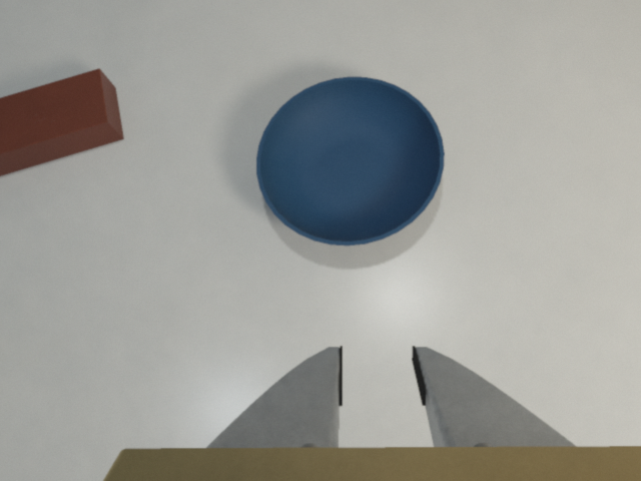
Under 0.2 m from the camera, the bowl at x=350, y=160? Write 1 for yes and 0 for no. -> 0
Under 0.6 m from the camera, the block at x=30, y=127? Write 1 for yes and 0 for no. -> 1
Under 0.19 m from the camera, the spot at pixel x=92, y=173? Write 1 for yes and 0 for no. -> 0
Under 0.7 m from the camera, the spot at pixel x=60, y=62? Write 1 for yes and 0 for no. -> 1
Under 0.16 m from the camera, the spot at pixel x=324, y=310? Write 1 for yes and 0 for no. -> 0
